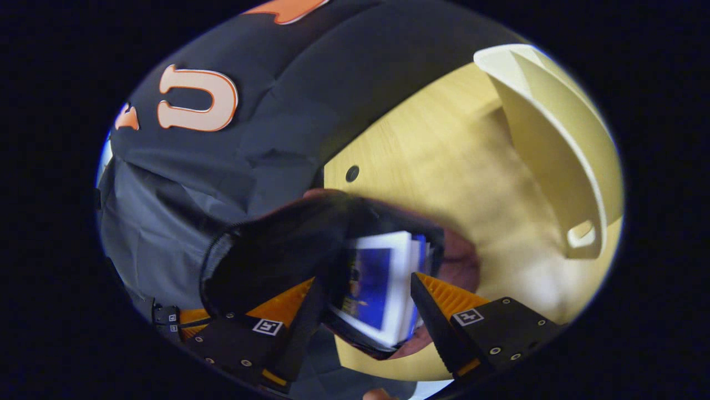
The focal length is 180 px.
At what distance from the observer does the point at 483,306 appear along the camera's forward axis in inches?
2.53

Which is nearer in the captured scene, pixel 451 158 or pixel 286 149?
pixel 451 158

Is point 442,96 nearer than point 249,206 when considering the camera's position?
Yes

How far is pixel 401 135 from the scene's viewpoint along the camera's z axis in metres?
0.403

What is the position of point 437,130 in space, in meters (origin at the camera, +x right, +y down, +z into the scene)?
(0.176, -0.179, 0.328)

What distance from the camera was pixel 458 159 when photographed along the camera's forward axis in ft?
0.928

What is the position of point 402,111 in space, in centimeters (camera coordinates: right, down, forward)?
(12.5, -28.3, 41.2)

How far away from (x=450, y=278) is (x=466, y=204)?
0.138 metres

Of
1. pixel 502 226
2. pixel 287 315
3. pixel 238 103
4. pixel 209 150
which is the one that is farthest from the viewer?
pixel 209 150

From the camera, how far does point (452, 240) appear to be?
210 millimetres

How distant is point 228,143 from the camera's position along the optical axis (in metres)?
0.420

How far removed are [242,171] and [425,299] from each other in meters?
0.673

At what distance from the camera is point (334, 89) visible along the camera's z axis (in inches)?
12.63

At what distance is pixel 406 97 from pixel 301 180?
48.5cm

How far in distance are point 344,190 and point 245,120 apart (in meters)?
0.380

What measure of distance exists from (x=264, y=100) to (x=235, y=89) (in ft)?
0.286

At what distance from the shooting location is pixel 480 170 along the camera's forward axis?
0.808ft

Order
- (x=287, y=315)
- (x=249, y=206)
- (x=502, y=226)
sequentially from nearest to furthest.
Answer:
1. (x=287, y=315)
2. (x=502, y=226)
3. (x=249, y=206)

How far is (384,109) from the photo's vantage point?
0.433 metres

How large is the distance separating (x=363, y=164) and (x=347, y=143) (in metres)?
0.132

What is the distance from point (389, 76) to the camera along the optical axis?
32.8 centimetres

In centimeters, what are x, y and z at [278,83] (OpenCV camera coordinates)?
(-16.1, -28.4, 26.1)
